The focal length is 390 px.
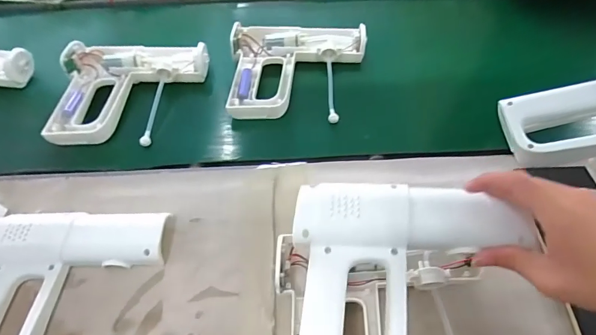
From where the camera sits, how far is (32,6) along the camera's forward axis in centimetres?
73.9

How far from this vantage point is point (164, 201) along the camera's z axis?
1.626ft

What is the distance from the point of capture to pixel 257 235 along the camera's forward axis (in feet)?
1.50

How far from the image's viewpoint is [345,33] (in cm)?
63.9

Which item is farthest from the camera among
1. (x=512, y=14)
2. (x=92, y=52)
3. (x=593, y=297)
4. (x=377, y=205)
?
(x=512, y=14)

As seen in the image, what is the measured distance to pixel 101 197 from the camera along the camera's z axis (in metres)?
0.50

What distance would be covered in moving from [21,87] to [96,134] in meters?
0.19

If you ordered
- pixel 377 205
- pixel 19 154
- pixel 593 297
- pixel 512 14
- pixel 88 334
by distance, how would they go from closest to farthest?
pixel 593 297 < pixel 377 205 < pixel 88 334 < pixel 19 154 < pixel 512 14

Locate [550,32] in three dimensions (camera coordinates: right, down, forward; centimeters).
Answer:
(54.7, -29.3, 84.8)

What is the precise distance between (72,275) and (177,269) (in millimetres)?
115

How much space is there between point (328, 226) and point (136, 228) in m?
0.23

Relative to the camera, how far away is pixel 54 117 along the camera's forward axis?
553mm

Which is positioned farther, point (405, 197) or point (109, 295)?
point (109, 295)

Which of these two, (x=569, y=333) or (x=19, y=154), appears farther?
(x=19, y=154)

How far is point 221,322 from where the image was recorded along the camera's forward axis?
1.348 feet

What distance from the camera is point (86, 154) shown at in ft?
1.84

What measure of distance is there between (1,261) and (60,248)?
62 millimetres

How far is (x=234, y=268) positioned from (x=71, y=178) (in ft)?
0.83

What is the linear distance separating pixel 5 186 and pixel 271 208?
343 mm

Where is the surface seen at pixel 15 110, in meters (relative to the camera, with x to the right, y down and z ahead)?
(-0.432, -0.087, 0.598)

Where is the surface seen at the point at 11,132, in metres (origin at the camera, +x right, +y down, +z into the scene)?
(-0.422, -0.051, 0.577)

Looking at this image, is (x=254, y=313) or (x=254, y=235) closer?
(x=254, y=313)

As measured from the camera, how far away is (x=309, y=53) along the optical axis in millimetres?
620
